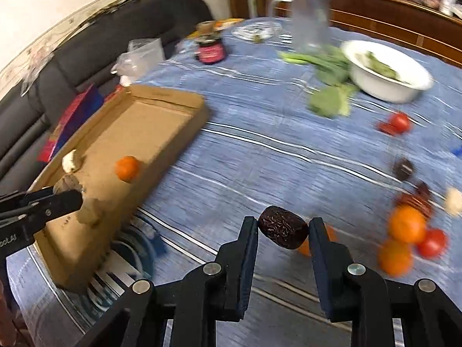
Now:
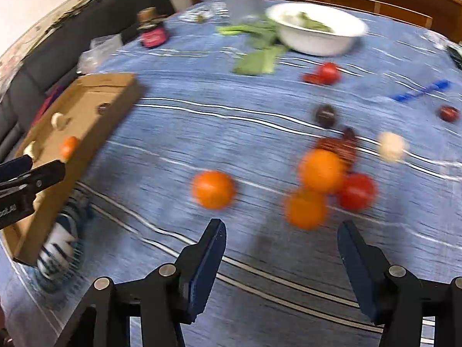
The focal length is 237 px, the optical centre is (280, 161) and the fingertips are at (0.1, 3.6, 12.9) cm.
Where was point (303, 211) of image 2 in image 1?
[397, 262]
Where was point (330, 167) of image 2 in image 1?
[415, 222]
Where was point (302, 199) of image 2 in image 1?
[391, 250]
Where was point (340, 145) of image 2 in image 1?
[421, 202]
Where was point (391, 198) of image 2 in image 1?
[453, 247]
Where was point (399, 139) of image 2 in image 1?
[459, 194]
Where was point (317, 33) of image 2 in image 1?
[392, 82]
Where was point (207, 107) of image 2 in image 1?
[287, 146]
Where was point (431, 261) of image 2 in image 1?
out of view
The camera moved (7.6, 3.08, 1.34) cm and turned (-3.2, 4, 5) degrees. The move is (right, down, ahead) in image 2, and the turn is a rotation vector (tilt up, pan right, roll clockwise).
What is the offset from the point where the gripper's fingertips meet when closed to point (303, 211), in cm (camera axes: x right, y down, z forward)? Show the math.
Match in image 1: (397, 262)
Lens distortion: too large to triangulate
Depth ≈ 16.5 cm
Right of the camera = (x - centre x) × depth / focal length = (303 - 280) × 16.5 / 237 = 1.6 cm
Down from the camera = (y - centre y) × depth / focal length = (211 - 161) × 16.5 / 237 = 3.5 cm
From the fingertips = (right, down, depth) - fingertips = (1.6, 3.5, 16.5) - (0.1, 3.6, 12.9) = (1.5, -0.1, 3.6) cm
Would closing now pinch that exact spot? no
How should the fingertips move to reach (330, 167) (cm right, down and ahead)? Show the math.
Match in image 1: (415, 222)
Lens distortion: too large to triangulate
Depth ≈ 18.1 cm
Right of the camera = (x - centre x) × depth / focal length = (330 - 280) × 18.1 / 237 = 3.8 cm
Down from the camera = (y - centre y) × depth / focal length = (167 - 161) × 18.1 / 237 = 0.5 cm
From the fingertips = (right, down, depth) - fingertips = (3.8, 0.5, 18.1) - (0.1, 3.6, 12.9) = (3.7, -3.1, 5.2) cm
Would closing now pinch that exact spot? no
